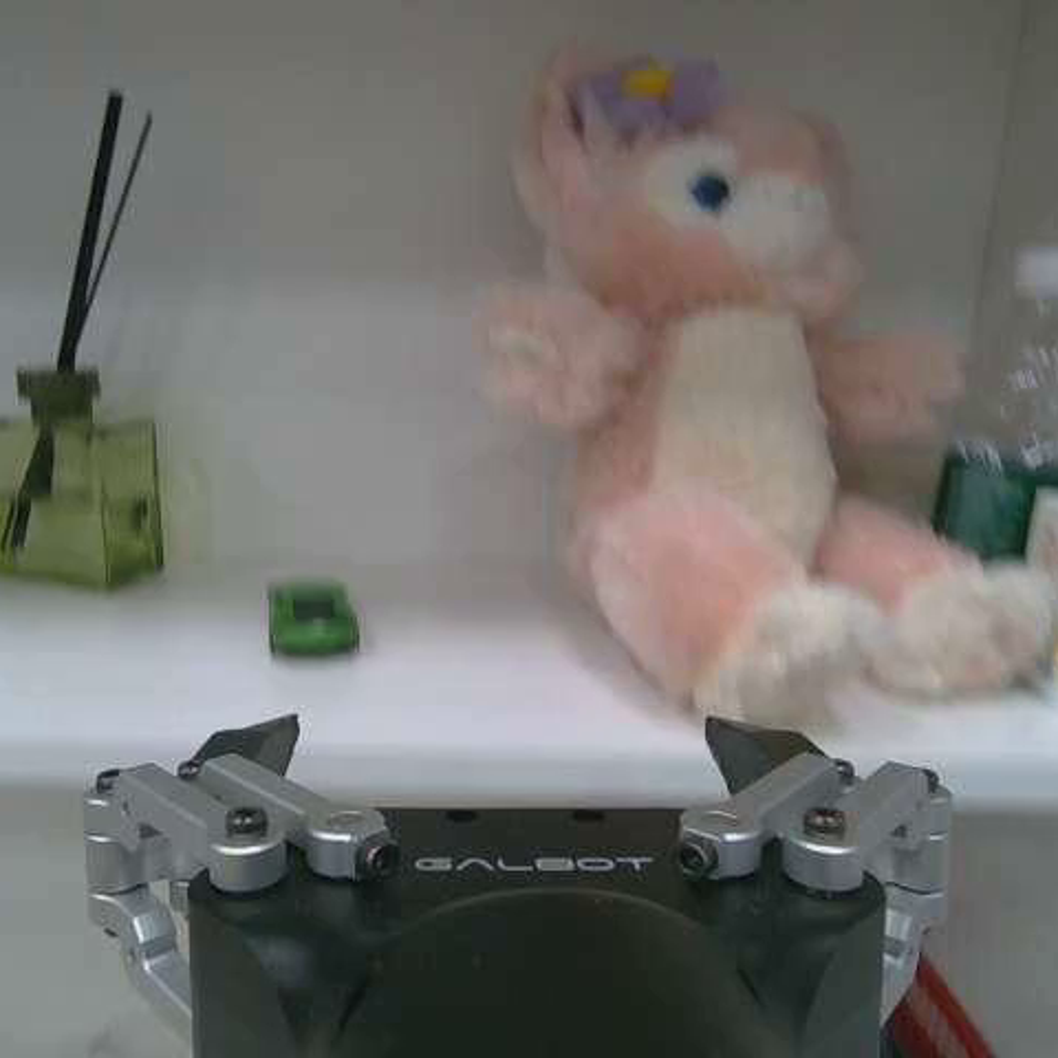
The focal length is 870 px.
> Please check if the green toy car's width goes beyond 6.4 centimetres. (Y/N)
N
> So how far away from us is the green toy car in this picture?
Approximately 38.0 centimetres.
